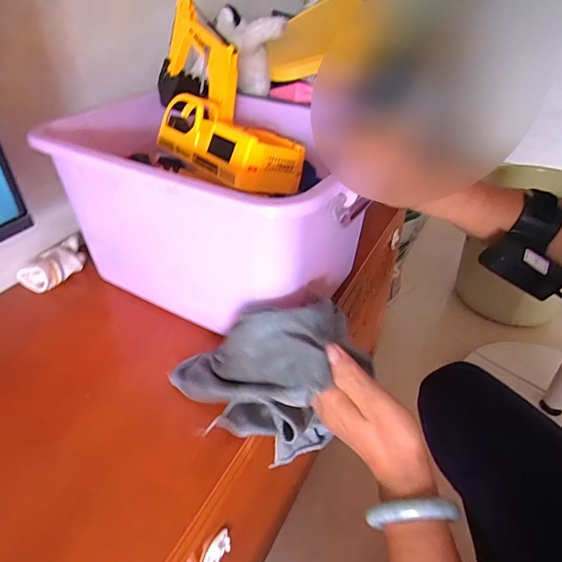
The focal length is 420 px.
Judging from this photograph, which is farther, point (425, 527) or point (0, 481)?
point (0, 481)

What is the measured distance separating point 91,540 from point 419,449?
0.810ft

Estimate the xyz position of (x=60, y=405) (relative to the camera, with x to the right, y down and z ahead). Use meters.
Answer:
(-0.202, 0.114, 0.381)

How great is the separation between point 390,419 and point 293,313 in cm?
11.1

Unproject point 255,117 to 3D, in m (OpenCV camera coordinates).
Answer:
(-0.033, -0.209, 0.530)

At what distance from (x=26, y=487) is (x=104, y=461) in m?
0.058

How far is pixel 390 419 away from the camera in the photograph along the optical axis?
31.9 cm

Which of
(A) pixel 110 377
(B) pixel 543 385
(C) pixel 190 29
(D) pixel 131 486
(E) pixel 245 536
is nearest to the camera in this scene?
(D) pixel 131 486

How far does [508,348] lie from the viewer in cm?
96.4

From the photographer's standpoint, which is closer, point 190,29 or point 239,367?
point 239,367

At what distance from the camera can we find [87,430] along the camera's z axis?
0.358m

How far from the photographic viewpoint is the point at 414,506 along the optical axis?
29.9 cm

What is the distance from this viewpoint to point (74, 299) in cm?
51.2

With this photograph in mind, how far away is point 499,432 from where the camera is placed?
545 mm

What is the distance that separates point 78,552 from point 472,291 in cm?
117.5

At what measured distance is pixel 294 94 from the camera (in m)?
0.572

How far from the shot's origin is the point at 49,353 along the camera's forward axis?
436 mm

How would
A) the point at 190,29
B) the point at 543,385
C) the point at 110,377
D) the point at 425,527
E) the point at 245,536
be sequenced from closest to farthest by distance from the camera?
the point at 425,527, the point at 110,377, the point at 190,29, the point at 245,536, the point at 543,385

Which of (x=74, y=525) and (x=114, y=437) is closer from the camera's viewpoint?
(x=74, y=525)

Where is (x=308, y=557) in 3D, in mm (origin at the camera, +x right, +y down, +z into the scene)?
(50, 501, 752)

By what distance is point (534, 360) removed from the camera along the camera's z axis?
0.939 metres

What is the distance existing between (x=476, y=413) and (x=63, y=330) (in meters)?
0.532

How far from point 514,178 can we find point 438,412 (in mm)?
855
